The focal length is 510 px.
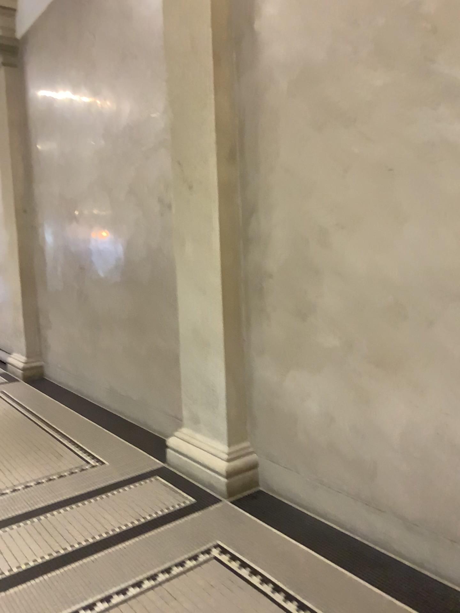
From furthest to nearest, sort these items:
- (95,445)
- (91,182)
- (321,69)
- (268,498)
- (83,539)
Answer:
1. (91,182)
2. (95,445)
3. (268,498)
4. (83,539)
5. (321,69)

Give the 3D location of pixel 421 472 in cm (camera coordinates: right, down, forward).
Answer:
(89, 78, 239)

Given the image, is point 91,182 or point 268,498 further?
point 91,182

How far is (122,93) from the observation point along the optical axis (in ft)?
14.3

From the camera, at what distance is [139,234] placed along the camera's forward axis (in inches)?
171

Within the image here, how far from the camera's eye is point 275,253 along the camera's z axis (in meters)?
3.04

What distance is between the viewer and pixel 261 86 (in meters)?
3.01

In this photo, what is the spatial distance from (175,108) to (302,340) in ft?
5.86

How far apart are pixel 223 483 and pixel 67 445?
1.62 m

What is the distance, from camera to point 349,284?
2625mm

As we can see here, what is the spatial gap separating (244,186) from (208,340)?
1.01 meters

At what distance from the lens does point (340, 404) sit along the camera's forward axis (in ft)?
9.05

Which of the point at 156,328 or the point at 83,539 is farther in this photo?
the point at 156,328

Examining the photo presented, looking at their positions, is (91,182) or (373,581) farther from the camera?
(91,182)

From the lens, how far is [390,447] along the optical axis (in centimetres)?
252

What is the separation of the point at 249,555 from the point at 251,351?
1213mm

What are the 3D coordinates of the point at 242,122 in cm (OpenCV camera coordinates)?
(7, -114, 318)

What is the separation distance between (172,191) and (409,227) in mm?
1784

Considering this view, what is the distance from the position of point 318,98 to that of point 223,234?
3.17 ft

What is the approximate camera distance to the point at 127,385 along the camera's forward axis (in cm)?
483

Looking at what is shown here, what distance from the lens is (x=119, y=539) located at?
2816mm

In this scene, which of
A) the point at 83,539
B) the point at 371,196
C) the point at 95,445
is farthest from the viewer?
the point at 95,445

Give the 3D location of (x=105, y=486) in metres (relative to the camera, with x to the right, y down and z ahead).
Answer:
(-0.85, 1.23, 3.48)
